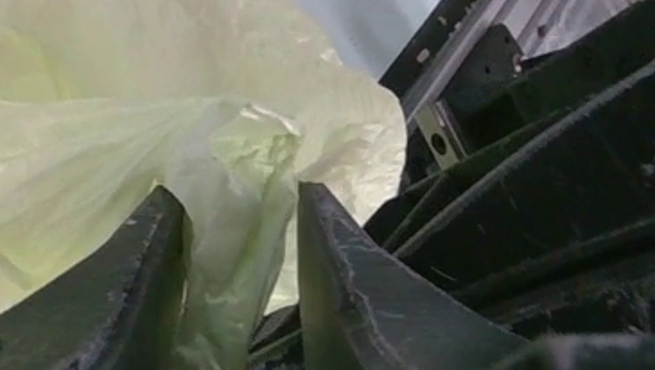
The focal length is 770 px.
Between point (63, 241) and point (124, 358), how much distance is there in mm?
98

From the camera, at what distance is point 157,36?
0.202 metres

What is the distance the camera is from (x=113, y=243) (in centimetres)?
10.8

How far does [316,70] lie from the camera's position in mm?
199

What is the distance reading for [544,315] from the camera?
14.4cm

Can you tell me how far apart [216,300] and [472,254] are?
0.165 feet

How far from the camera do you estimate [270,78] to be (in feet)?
0.651

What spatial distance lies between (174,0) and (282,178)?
7.4 cm

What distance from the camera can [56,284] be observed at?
9.2cm

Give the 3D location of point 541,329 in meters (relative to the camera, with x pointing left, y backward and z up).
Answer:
(-0.037, -0.145, -0.025)

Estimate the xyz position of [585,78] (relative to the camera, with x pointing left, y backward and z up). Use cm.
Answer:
(-4.7, -14.7, 2.0)

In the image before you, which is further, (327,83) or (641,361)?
(327,83)

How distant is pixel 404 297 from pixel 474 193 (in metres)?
0.058

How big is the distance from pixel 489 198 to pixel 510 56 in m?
0.512

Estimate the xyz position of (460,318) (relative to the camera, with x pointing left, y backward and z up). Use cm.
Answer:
(-1.4, -8.7, -1.4)

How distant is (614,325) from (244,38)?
11.3cm

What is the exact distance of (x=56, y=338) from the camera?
0.074 metres

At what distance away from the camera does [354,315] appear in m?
0.086

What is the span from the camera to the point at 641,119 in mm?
125
